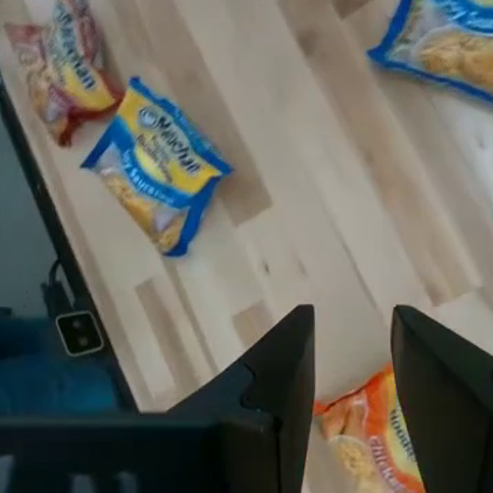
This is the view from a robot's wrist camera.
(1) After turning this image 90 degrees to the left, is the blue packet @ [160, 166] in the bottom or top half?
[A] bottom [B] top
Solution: A
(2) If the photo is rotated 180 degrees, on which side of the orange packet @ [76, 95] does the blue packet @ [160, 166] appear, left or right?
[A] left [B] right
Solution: A
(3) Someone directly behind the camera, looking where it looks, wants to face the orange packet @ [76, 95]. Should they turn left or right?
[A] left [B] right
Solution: A
